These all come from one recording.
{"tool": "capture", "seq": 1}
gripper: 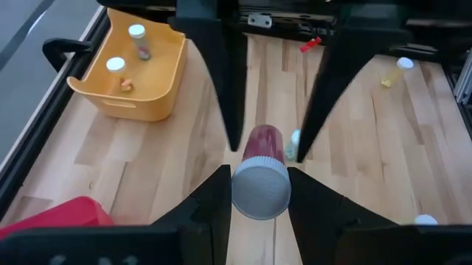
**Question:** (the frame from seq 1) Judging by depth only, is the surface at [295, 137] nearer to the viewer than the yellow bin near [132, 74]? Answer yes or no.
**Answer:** yes

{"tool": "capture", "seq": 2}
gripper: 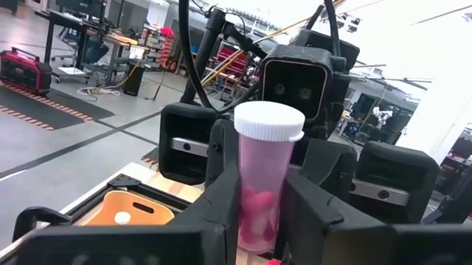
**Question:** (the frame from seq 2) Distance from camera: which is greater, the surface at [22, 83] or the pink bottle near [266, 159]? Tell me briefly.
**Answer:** I'd go with the surface at [22, 83].

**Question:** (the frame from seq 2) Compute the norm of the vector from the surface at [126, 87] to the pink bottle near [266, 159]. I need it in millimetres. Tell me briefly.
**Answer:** Estimated: 4507 millimeters.

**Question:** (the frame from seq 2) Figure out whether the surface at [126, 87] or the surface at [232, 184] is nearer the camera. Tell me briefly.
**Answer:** The surface at [232, 184] is nearer the lens.

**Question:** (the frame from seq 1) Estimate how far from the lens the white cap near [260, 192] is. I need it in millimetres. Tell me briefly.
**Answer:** Estimated at 97 millimeters.

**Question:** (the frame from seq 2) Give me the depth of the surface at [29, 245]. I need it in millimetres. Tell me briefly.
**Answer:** The camera is 35 millimeters from the surface at [29, 245].

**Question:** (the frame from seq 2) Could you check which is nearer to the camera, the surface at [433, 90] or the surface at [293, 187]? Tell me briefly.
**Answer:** The surface at [293, 187] is closer to the camera.

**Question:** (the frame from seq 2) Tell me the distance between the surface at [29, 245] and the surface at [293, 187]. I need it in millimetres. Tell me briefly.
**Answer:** It comes to 70 millimeters.

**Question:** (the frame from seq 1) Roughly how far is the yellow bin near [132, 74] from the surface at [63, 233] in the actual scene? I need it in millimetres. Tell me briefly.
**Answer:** roughly 448 millimeters

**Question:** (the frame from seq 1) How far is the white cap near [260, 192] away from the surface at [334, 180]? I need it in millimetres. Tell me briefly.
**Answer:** roughly 317 millimeters

